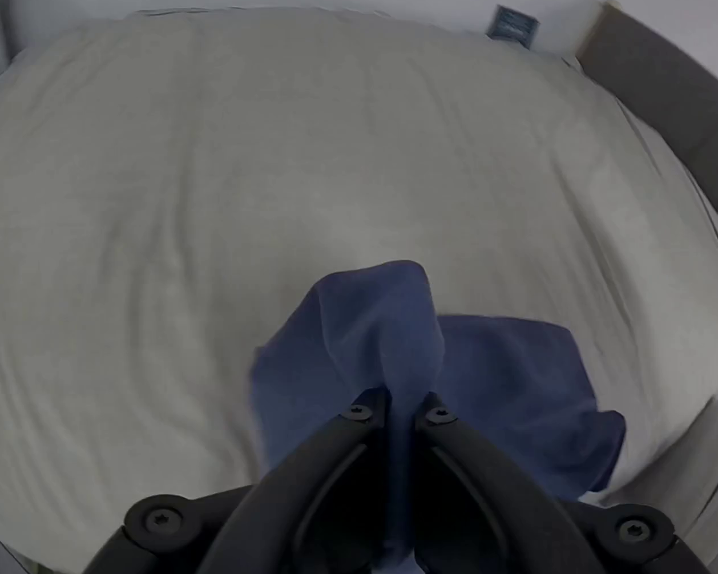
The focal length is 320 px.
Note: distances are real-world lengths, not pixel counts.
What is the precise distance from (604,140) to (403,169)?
517 mm

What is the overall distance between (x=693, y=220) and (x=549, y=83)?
506 millimetres

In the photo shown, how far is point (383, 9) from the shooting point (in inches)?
30.41

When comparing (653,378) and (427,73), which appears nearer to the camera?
(653,378)

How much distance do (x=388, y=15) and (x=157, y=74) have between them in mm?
771

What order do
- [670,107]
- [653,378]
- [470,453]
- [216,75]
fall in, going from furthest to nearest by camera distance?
[670,107], [216,75], [653,378], [470,453]

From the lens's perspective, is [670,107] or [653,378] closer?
[653,378]

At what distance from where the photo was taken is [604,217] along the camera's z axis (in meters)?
0.393

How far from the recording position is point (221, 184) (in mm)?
316

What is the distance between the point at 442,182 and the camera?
1.213 feet

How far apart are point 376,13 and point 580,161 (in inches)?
31.68

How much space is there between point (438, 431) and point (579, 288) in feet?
1.126

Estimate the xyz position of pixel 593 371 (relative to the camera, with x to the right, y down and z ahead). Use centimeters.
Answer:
(24.3, 9.8, 27.7)

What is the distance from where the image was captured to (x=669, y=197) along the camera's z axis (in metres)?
0.452

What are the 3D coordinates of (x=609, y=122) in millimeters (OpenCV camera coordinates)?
(609, -396, 564)

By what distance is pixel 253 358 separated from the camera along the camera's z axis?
0.812 feet

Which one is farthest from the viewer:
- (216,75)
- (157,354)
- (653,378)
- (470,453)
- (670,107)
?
(670,107)

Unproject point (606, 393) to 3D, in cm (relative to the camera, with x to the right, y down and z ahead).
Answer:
(25.5, 12.4, 26.7)

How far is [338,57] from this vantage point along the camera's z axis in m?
0.497

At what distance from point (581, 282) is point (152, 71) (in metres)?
0.737

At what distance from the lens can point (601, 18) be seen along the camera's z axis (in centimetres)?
63.7

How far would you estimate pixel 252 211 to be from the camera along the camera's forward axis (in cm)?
30.8

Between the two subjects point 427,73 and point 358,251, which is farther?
point 427,73
